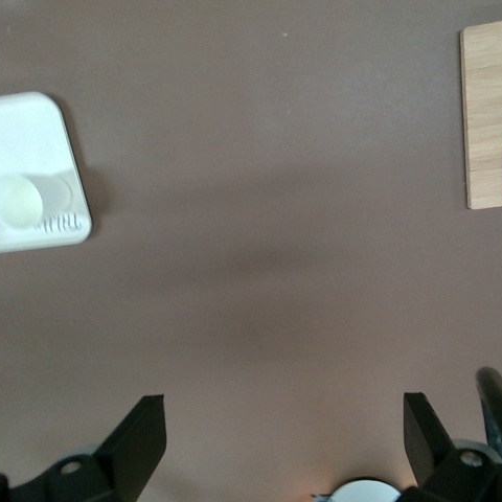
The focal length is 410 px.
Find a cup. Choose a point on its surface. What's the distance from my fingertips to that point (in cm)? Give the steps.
Where the fingertips would meet: at (284, 400), depth: about 16.4 cm
Cup: at (16, 199), depth: about 54.0 cm
Ahead = object depth - fingertip depth = 54.0 - 16.4 = 37.6 cm
Right of the fingertips: about -38.6 cm
Down from the fingertips: about -13.2 cm
Distance = sqrt(ahead^2 + right^2 + down^2) = sqrt(37.6^2 + (-38.6)^2 + (-13.2)^2) = 55.5 cm
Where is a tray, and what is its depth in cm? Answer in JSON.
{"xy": [26, 136], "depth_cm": 59.3}
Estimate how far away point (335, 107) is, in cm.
56.4
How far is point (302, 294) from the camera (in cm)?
64.3
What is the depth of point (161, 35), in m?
0.549
